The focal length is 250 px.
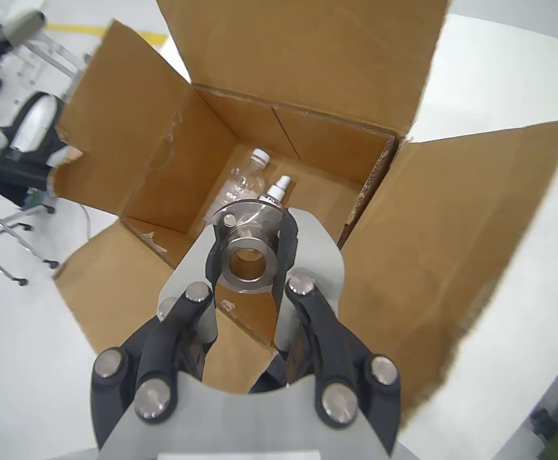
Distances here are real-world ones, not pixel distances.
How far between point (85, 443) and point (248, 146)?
1876 mm

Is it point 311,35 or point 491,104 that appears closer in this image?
point 311,35

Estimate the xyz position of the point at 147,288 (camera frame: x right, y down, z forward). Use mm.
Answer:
(-153, 69, 270)

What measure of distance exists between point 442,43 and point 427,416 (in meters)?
0.543

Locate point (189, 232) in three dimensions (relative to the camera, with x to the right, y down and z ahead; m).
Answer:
(-0.182, 0.007, 0.479)

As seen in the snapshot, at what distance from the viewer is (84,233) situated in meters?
1.539

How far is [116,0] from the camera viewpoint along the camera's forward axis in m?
2.075

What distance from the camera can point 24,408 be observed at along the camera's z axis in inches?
55.37

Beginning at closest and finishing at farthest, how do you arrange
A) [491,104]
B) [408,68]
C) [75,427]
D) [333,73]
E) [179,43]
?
1. [408,68]
2. [333,73]
3. [179,43]
4. [491,104]
5. [75,427]

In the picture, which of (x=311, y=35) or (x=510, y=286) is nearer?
(x=311, y=35)

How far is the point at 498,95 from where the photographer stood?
1.162 ft

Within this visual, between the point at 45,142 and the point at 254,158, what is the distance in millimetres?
2069

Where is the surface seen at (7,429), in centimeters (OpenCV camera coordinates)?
(-197.5, 147.7, 140.8)

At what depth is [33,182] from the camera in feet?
5.154

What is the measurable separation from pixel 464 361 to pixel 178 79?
0.533 meters

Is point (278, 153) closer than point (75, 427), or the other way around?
point (278, 153)

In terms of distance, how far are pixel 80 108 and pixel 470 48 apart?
1.833 feet

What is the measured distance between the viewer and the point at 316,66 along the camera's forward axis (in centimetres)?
22.6

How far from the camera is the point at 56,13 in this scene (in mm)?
2613

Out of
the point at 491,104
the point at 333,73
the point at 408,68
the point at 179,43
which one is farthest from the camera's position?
the point at 491,104

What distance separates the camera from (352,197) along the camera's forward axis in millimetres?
394

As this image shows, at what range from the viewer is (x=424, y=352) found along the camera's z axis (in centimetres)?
14.5

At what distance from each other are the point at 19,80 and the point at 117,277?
4.171 m
